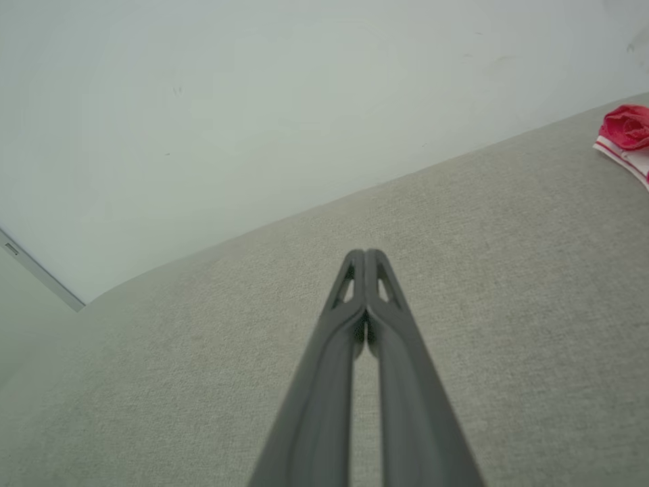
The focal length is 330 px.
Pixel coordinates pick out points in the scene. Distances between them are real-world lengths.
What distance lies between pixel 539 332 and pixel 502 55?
0.501m

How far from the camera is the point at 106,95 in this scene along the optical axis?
67.5cm

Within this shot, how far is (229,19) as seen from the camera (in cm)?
55.4

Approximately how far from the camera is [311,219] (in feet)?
1.556

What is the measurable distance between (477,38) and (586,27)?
165 millimetres

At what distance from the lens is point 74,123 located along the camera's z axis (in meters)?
0.726

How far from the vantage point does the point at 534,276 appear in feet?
0.693

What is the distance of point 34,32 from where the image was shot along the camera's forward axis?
2.078ft

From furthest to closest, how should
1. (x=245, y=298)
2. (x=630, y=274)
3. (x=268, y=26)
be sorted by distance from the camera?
(x=268, y=26)
(x=245, y=298)
(x=630, y=274)

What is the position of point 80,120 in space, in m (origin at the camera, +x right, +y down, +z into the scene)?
(-0.503, -0.256, 0.718)

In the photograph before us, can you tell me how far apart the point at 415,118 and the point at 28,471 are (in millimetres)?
675

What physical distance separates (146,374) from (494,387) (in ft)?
1.074

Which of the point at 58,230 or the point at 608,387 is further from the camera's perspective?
the point at 58,230

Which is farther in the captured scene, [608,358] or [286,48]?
[286,48]

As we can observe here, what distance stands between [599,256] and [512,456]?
14.3 centimetres

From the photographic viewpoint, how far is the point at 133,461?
0.880ft

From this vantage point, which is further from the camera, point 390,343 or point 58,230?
point 58,230

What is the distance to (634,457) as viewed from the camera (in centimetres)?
12.4

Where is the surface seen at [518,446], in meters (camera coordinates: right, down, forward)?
(0.094, 0.100, 0.149)

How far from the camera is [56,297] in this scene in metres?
1.030

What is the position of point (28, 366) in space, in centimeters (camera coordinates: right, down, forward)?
(-47.6, 19.8, 56.2)

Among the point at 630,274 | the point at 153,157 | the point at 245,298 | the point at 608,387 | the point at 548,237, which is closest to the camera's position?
the point at 608,387

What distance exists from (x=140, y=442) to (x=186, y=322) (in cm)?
13.4
